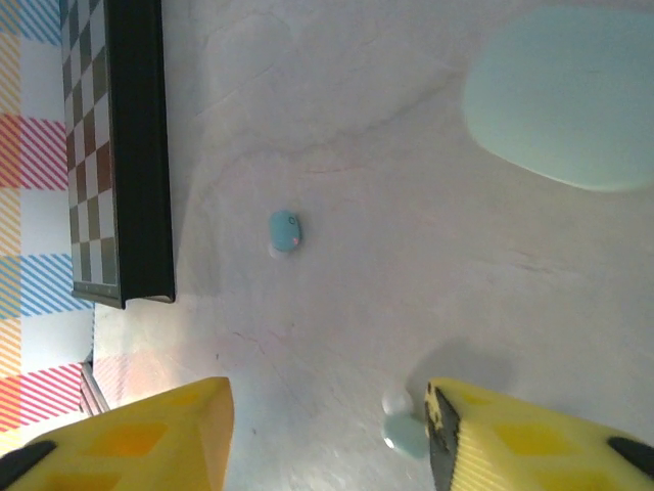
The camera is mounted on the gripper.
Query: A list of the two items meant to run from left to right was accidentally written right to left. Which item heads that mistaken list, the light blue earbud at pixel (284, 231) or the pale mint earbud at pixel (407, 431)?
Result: The pale mint earbud
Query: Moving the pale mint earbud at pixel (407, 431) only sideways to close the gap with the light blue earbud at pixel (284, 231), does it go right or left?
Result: Left
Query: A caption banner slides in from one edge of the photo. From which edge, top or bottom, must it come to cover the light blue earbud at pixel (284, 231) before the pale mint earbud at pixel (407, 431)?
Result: Top
